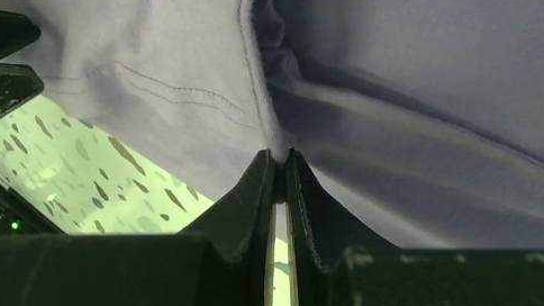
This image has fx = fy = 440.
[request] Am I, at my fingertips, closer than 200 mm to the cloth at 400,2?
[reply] Yes.
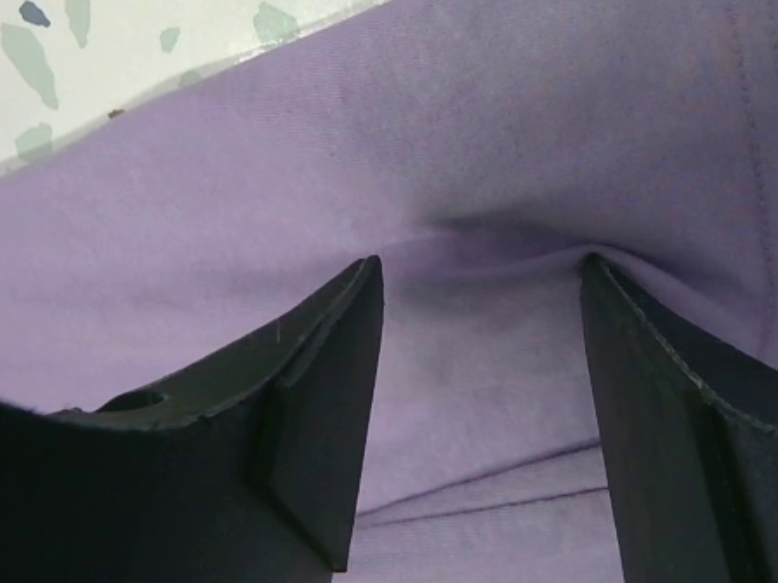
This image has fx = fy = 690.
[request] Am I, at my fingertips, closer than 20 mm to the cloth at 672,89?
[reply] No.
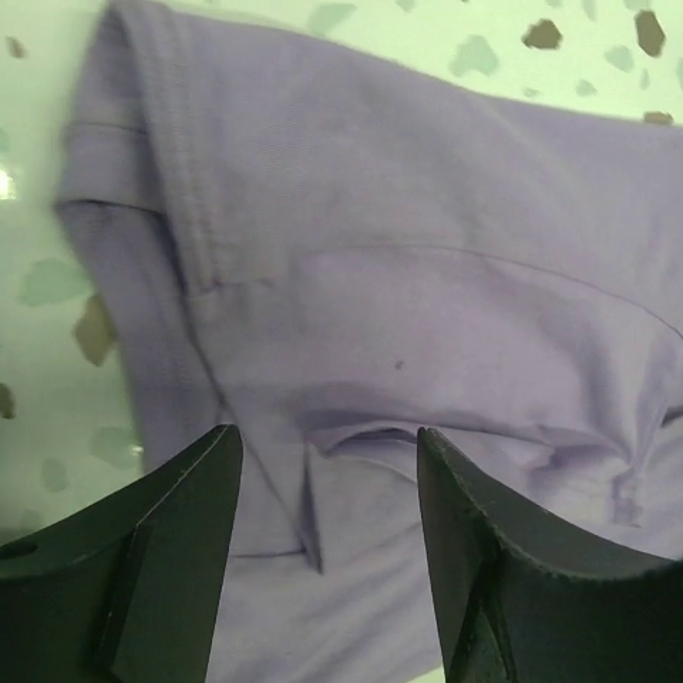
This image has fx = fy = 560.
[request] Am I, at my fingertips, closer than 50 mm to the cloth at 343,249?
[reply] No.
